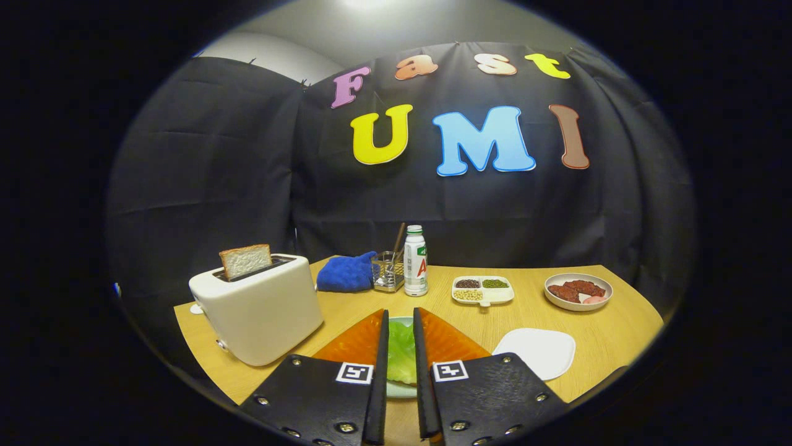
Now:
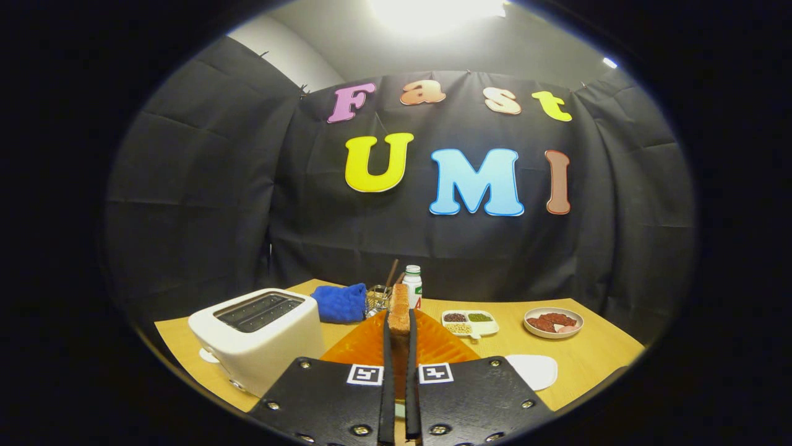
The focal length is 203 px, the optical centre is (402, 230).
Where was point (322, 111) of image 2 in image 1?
[324, 99]
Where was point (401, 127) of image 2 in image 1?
[399, 100]
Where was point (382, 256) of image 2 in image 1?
[396, 224]
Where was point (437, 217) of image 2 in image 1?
[445, 179]
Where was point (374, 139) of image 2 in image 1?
[375, 115]
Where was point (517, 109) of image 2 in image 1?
[512, 70]
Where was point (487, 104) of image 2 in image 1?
[481, 68]
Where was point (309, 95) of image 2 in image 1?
[311, 87]
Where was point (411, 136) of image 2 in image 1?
[410, 107]
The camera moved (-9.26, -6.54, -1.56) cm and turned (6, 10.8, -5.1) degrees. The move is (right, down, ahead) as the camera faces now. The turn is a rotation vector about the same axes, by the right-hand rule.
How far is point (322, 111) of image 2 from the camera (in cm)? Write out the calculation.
Match in image 1: (324, 99)
Lens distortion: too large to triangulate
Depth by eye ~ 92.5 cm
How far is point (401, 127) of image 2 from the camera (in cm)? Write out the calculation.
Match in image 1: (399, 100)
Lens distortion: too large to triangulate
Depth by eye ~ 80.9 cm
